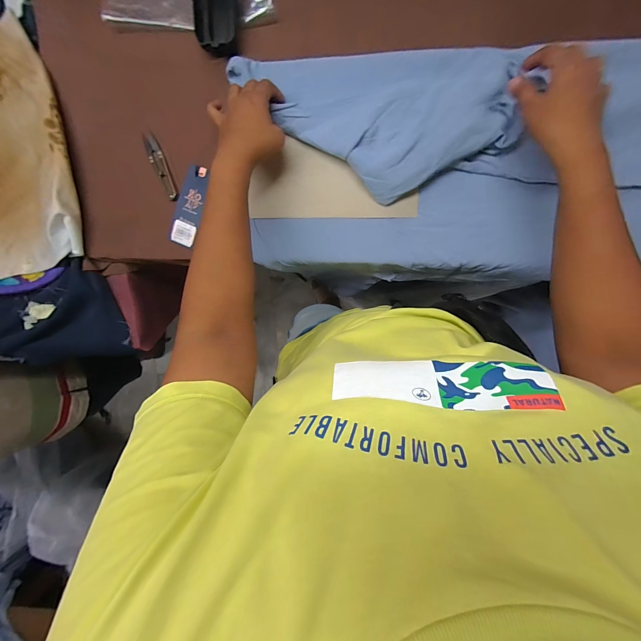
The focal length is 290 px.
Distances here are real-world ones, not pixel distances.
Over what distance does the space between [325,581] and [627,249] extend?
0.384 meters

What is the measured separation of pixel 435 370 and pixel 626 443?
112 millimetres

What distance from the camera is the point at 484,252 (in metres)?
0.436

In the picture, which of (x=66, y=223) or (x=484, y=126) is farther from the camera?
(x=66, y=223)

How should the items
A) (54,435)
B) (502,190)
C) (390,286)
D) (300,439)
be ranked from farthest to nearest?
1. (54,435)
2. (390,286)
3. (502,190)
4. (300,439)

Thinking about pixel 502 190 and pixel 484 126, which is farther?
pixel 502 190

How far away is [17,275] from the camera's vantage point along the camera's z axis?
51.0 cm

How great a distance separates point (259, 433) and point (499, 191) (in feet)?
1.485

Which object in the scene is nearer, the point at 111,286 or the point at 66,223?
the point at 66,223

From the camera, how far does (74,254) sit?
0.469 meters

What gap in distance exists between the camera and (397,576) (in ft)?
0.392

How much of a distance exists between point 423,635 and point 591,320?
321 mm

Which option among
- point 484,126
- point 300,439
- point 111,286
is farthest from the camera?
point 111,286

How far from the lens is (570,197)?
0.976 feet

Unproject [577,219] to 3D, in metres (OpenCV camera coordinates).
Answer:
(0.263, -0.103, 0.297)

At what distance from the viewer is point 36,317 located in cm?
51.6

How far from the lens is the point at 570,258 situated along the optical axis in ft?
1.007

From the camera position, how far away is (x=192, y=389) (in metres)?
0.223

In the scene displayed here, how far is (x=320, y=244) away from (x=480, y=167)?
0.250m

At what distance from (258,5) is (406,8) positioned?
289 mm

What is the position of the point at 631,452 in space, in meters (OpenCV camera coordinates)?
(0.181, 0.077, 0.169)

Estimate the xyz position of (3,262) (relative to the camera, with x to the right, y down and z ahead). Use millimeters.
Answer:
(-546, -100, 499)

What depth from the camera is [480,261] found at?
439 mm
